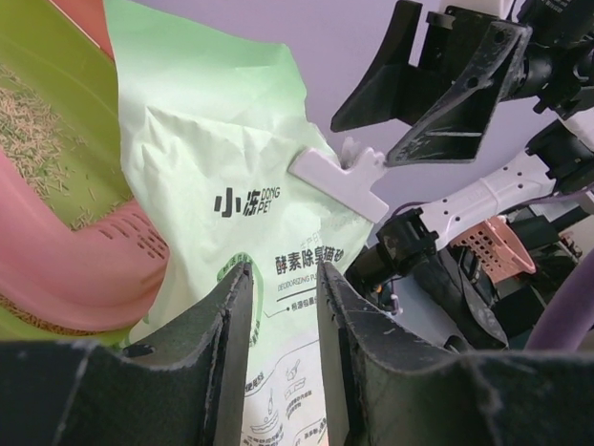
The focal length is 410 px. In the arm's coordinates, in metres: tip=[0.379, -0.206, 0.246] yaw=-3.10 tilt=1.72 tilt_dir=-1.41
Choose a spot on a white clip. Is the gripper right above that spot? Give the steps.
White clip: pixel (343, 180)
Where the gripper would land: below the image
Gap right in the image ≈ 0.065 m
Gap up in the image ≈ 0.135 m
Image right, in the arm's axes = (cos(yaw), sin(yaw)) = (cos(-3.10), sin(-3.10)) = (-0.999, -0.042)
Image up, in the arm's axes = (-sin(yaw), cos(yaw)) = (0.042, -0.999)
Move = gap right * image right + gap up * image up = 0.065 * (-0.999, -0.042) + 0.135 * (0.042, -0.999) = (-0.059, -0.138) m
Target = tip + move = (0.379, -0.206) + (-0.059, -0.138) = (0.320, -0.344) m
Length of the move = sqrt((-0.059)^2 + (-0.138)^2) = 0.150 m
Lined up (within 0.02 m)? 0.150 >= 0.02, so no
